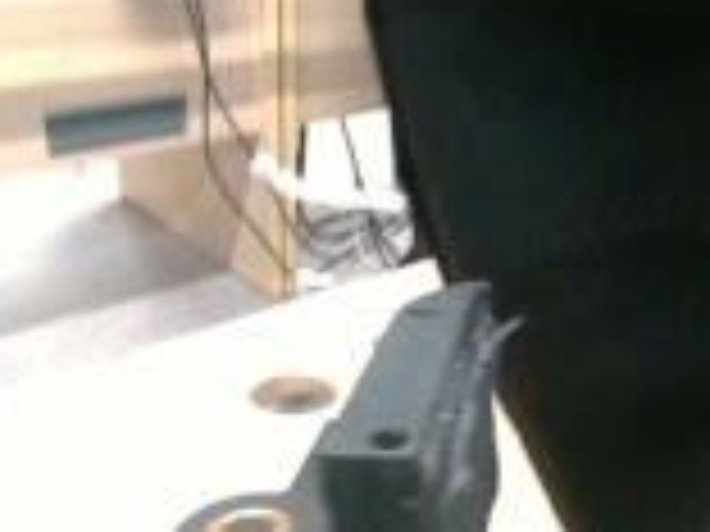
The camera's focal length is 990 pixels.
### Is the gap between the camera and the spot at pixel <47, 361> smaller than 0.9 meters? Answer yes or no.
No.

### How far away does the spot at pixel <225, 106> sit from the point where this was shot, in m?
About 1.70 meters.

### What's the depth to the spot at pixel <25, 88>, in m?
About 1.50 meters.

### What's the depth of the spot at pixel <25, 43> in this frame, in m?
About 1.48 meters.

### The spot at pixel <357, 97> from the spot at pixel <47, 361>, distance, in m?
About 0.67 meters.

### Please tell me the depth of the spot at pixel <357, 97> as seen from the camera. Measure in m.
About 1.83 meters.

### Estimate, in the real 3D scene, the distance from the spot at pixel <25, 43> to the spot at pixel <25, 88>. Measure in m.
About 0.06 meters.

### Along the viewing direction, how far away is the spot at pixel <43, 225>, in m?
About 2.09 meters.

